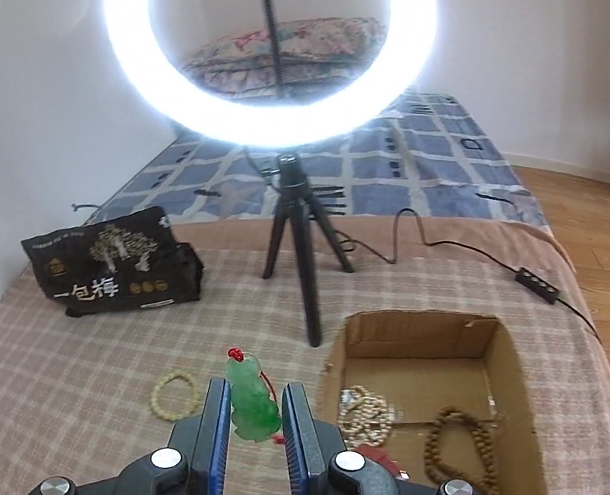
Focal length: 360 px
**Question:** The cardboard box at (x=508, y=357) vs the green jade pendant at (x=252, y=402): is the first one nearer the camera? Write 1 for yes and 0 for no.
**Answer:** 0

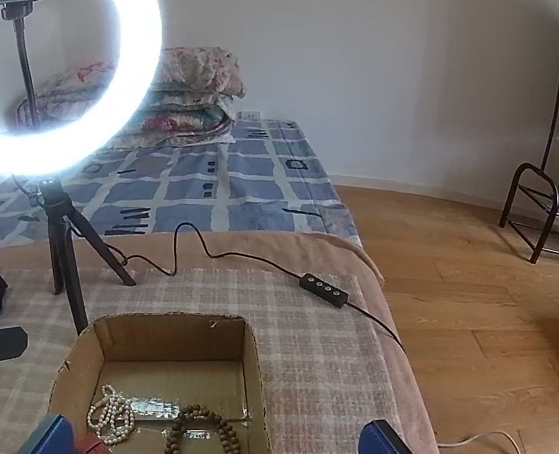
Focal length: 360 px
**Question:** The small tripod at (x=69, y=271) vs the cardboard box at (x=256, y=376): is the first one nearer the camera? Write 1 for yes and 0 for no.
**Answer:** 0

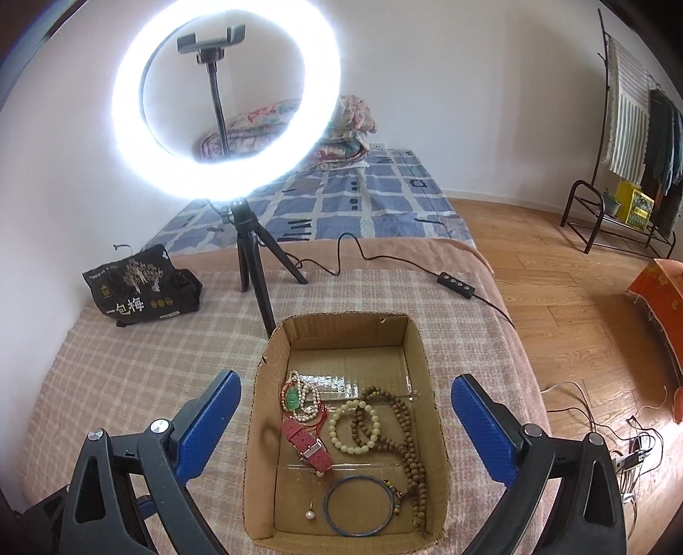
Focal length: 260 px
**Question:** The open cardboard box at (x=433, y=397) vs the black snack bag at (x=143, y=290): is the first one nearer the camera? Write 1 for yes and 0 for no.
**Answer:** 1

